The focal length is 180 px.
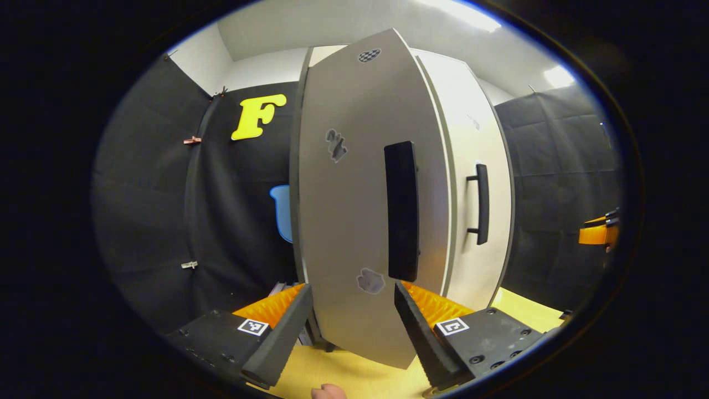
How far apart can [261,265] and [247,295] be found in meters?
0.257

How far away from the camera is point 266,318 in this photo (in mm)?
73

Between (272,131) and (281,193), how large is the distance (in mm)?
370

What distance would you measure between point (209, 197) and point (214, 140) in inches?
13.71

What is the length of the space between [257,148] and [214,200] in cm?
37.0

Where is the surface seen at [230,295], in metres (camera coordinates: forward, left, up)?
(0.679, 0.690, -0.590)

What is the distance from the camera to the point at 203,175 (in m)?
0.643

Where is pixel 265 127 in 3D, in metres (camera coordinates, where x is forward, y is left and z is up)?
(0.757, 0.459, 0.440)

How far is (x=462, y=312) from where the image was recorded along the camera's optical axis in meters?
0.073

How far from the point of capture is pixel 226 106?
69.1 cm

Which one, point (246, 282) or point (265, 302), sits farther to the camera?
point (246, 282)

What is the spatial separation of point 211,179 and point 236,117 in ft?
1.362

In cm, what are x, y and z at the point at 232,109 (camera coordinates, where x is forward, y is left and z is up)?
(70.5, 69.6, 60.6)

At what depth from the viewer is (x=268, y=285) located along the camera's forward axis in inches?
29.45

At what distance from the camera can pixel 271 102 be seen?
2.501 ft

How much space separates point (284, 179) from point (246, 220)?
0.969 ft

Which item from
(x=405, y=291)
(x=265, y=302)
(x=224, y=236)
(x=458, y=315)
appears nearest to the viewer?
(x=458, y=315)

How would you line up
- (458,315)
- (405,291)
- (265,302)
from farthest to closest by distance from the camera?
(405,291)
(265,302)
(458,315)

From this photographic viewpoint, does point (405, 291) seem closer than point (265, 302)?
No

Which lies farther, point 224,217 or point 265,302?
point 224,217

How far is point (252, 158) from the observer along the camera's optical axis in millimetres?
743

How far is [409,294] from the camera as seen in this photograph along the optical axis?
0.111 metres

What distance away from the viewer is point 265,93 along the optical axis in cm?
75.5
